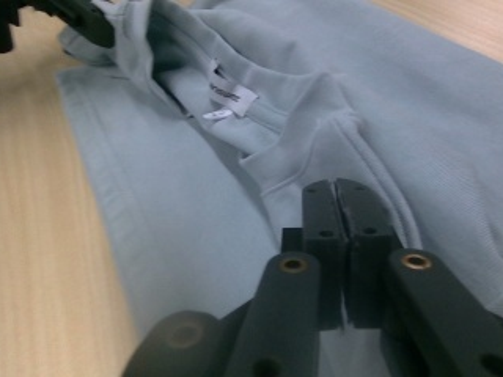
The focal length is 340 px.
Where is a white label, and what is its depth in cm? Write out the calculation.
Position in the image: (230, 95)
Edge pixels: (217, 103), (233, 84)
Apparent size = √((233 - 217)² + (103 - 84)²) = 25 px
Actual size ≈ 1.5 cm
Distance from the camera = focal length · actual size / apparent size = 340 · 1.5 / 25 = 20.4 cm
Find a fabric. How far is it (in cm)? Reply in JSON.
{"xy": [494, 161], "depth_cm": 15.6}
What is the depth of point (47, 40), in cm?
35.0
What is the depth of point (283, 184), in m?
0.16
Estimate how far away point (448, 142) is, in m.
0.17
